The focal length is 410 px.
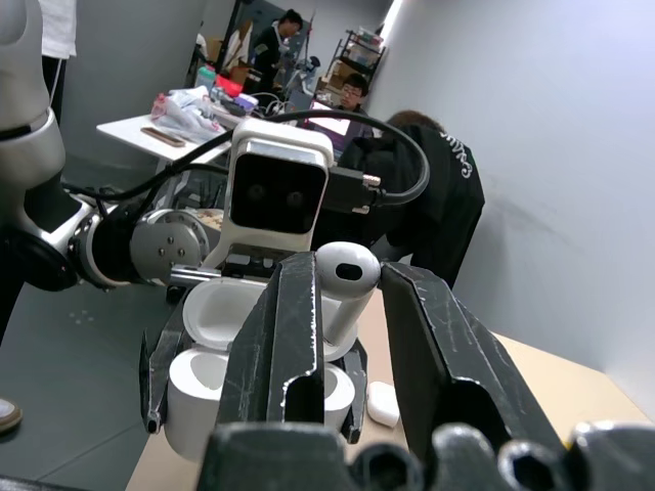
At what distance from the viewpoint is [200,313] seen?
15.4 cm

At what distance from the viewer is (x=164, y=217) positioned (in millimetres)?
270

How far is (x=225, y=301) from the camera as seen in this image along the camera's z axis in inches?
6.31

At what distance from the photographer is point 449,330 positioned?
0.067 metres

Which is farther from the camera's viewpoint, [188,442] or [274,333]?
[188,442]

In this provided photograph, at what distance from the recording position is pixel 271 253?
19.2 centimetres

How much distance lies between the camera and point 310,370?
59 millimetres

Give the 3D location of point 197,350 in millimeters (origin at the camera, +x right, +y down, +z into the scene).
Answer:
(-45, 38, 145)

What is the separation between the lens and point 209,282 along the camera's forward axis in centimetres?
16.1

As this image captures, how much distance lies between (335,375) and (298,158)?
0.299 ft

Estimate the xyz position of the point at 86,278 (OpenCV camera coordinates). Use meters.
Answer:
(-0.179, 0.026, 0.303)

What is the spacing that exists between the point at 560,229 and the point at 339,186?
1012 mm

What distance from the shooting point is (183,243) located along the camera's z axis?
0.856 ft

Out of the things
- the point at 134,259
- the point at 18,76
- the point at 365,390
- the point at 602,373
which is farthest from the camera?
the point at 602,373

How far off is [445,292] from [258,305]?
0.035m

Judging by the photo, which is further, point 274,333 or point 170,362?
point 170,362
